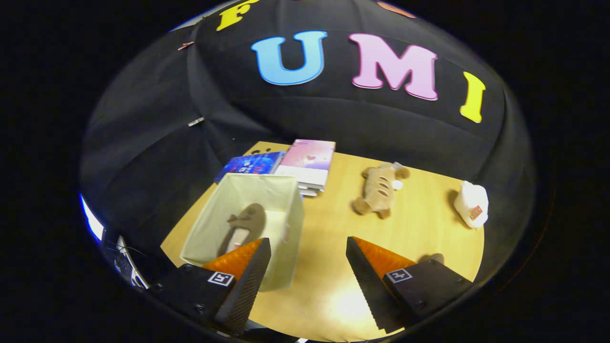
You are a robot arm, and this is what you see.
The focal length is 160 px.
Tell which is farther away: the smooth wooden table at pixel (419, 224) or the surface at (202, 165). The surface at (202, 165).
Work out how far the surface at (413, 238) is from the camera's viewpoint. Around 343 mm.
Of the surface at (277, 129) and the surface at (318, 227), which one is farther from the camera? The surface at (277, 129).
